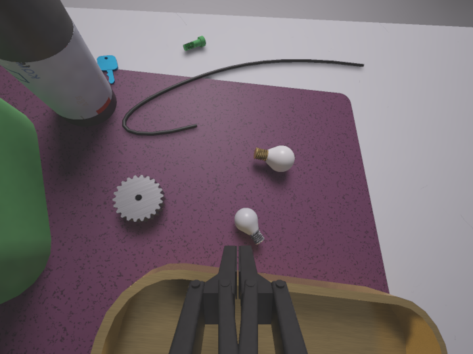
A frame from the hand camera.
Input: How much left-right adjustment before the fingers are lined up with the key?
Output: 15.4 cm to the left
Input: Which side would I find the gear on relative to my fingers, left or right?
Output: Left
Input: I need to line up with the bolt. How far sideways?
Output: 5.6 cm to the left
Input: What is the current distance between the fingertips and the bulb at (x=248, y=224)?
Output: 6.4 cm
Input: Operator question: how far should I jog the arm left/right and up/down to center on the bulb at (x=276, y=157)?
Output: 4.3 cm to the right, 5.2 cm up
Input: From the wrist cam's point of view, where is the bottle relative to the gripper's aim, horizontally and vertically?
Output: 13.4 cm to the left, 13.4 cm up
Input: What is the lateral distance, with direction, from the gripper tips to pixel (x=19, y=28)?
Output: 13.4 cm to the left
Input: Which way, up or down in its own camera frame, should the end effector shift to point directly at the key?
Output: Up
